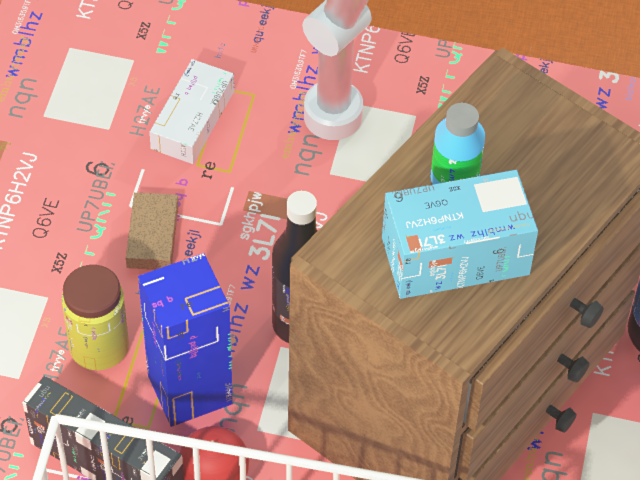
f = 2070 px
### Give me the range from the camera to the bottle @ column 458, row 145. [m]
1.9

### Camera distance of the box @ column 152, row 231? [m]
2.3

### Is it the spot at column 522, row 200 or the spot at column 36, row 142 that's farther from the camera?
spot at column 36, row 142

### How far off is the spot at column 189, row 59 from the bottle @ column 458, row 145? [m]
0.6

